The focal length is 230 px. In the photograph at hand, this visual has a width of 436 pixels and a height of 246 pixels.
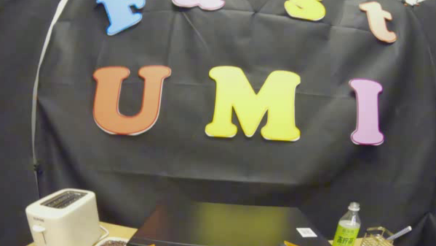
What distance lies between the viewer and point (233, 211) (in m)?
0.468

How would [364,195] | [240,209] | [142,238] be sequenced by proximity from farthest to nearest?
[364,195]
[240,209]
[142,238]

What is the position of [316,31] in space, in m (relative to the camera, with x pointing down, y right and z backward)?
(-0.459, 0.407, -0.862)

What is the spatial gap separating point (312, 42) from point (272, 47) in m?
0.179

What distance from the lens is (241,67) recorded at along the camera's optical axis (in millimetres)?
856

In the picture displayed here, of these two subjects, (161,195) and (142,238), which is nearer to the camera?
(142,238)

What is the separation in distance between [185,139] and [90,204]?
1.331 feet

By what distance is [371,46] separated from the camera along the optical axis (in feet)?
2.735

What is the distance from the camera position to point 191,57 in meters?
0.859

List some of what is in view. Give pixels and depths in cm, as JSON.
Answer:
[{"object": "black toaster oven", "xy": [225, 240], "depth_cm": 32.3}, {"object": "green bottle", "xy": [347, 233], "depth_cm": 43.9}, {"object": "white pop-up toaster", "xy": [62, 226], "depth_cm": 38.6}, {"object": "utensil", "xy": [379, 245], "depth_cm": 45.8}]

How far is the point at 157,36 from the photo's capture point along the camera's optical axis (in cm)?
87.2

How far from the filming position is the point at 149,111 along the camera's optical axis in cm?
82.6

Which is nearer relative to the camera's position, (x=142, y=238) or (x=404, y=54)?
(x=142, y=238)

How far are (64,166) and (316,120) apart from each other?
39.01 inches

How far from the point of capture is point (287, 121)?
818mm

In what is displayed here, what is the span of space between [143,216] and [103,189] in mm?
192

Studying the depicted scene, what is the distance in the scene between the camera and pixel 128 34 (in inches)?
34.44

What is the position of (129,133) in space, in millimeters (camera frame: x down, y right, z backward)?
(35, -319, -811)
